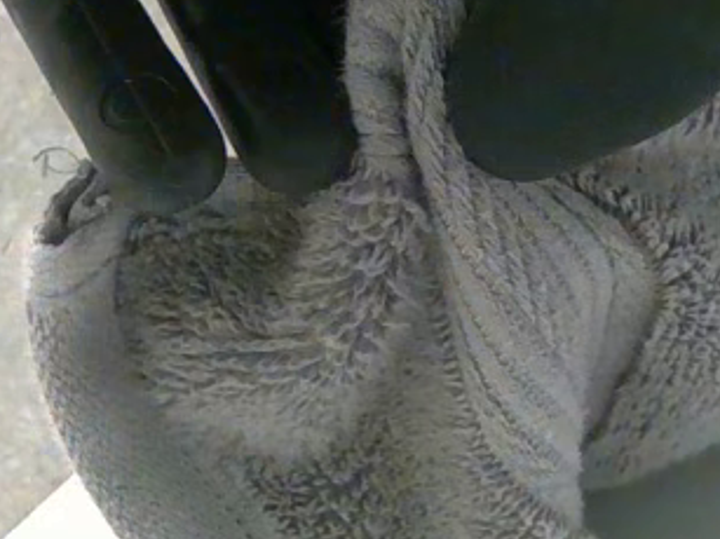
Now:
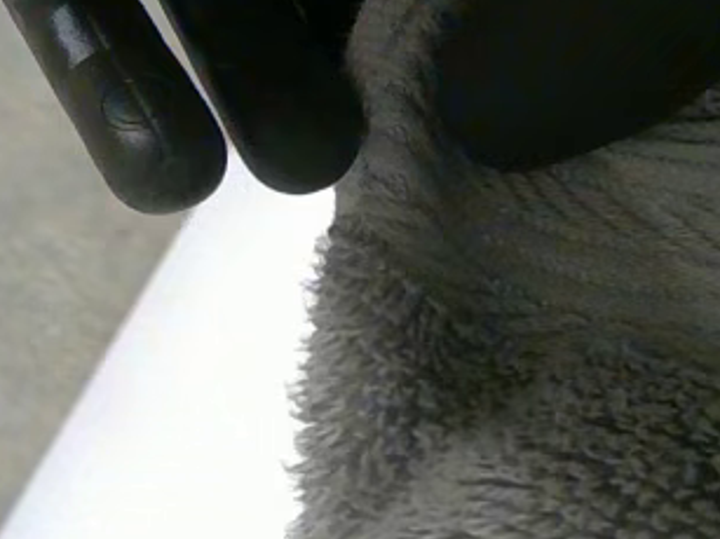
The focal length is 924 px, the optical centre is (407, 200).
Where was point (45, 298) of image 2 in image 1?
[16, 434]
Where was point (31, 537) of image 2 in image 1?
out of view
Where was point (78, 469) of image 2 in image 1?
out of view
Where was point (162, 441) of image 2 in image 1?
out of view
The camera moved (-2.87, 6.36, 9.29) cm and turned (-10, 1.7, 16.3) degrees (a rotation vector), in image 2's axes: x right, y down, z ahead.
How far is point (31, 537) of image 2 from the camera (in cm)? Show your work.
In image 1: out of view, so can't triangulate
Depth ≈ 50.0 cm
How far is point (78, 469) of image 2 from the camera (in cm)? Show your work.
In image 1: out of view, so can't triangulate
Depth ≈ 49.7 cm
